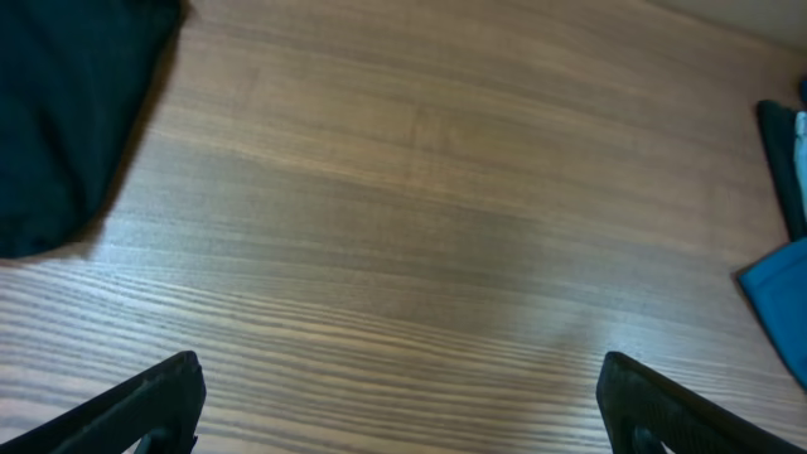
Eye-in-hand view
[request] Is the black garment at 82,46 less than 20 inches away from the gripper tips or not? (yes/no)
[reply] yes
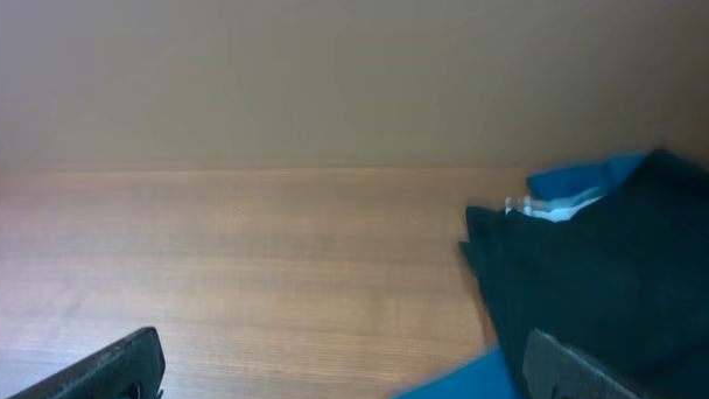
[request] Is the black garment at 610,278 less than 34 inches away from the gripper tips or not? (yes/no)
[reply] yes
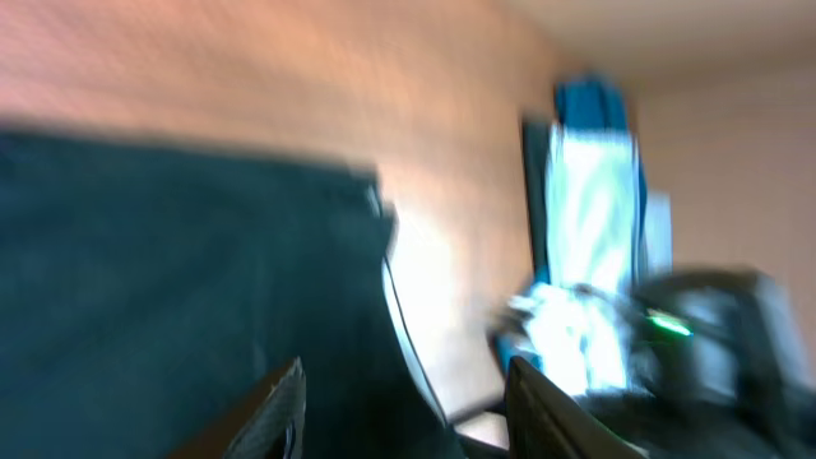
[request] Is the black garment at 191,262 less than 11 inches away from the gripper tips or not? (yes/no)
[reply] yes
